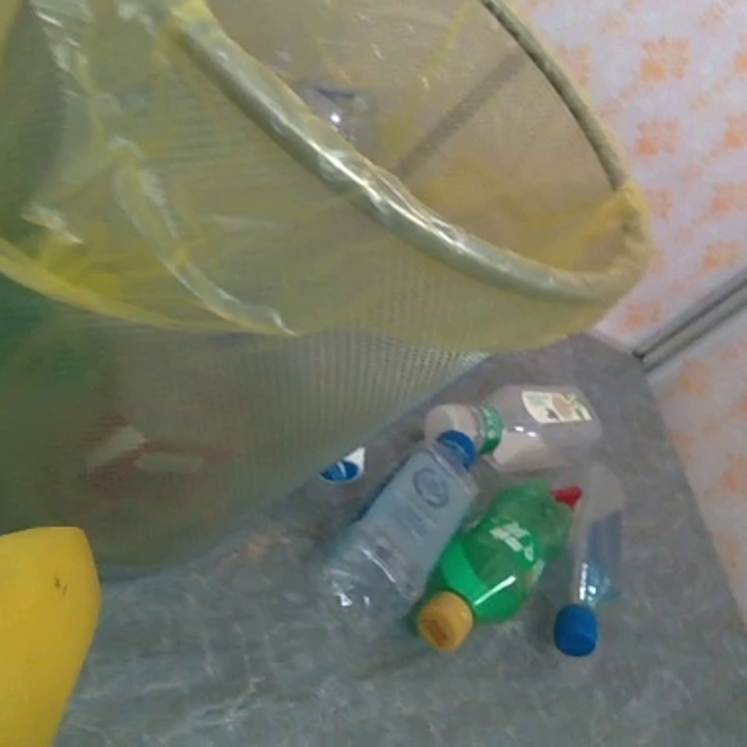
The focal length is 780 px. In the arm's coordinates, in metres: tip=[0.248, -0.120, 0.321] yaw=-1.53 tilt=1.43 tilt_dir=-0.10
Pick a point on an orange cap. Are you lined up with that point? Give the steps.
Orange cap: pixel (445, 622)
Where the gripper would land if lowered vertically: below the image
Error right in the image ~ 0.229 m
Error up in the image ~ 0.186 m
Image right, in the arm's axes = (cos(yaw), sin(yaw)) = (cos(-1.53), sin(-1.53)) = (0.041, -0.999)
Image up, in the arm's axes = (-sin(yaw), cos(yaw)) = (0.999, 0.041)
Move = error right * image right + error up * image up = 0.229 * (0.041, -0.999) + 0.186 * (0.999, 0.041) = (0.195, -0.221) m
New position = tip + move = (0.248, -0.120) + (0.195, -0.221) = (0.443, -0.341) m
Distance to move = sqrt(0.195**2 + (-0.221)**2) = 0.295 m
Lined up (within 0.02 m)? 0.295 >= 0.02, so no
